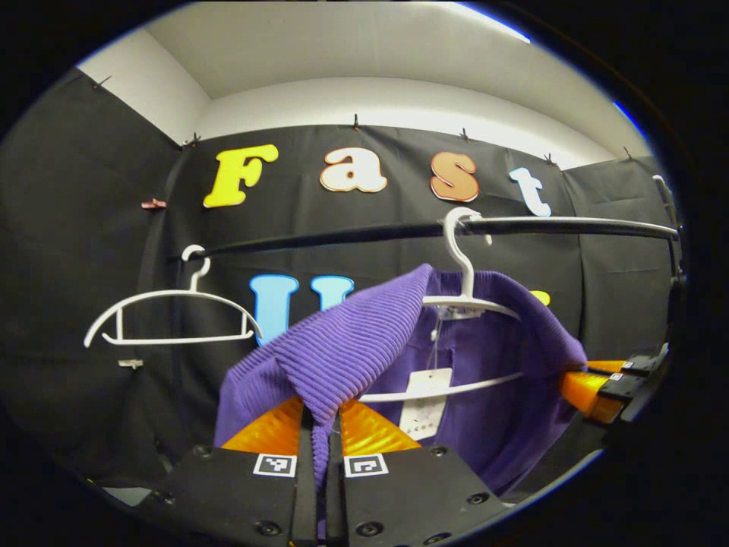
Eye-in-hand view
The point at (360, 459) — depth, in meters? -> 0.062 meters
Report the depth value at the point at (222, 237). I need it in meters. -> 0.735 meters
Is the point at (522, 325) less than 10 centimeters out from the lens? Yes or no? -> no
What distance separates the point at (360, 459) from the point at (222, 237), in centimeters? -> 86.2 centimeters
